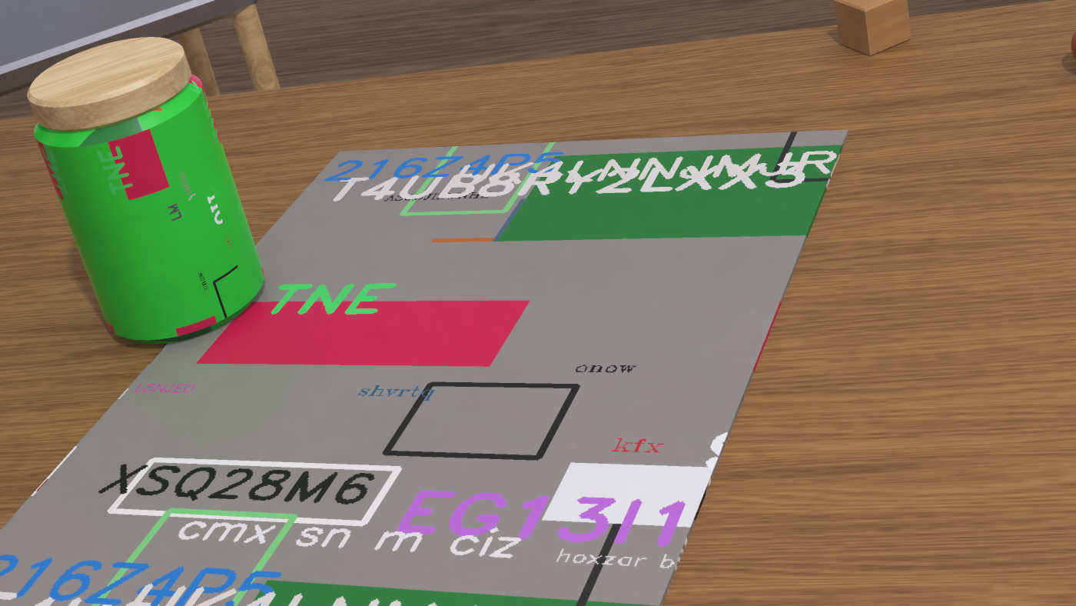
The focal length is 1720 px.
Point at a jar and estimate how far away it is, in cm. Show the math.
Pixel: (146, 189)
Edge pixels: (97, 46), (193, 336)
Span in pixels = sqrt((193 - 97)^2 + (336 - 46)^2) = 305 px
Actual span: about 14.3 cm
Depth = focal length * actual span / span in pixels = 1720 * 14.3 / 305 = 80.6 cm
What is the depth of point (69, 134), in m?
0.765
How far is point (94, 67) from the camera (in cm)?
78.8
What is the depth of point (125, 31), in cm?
179.7
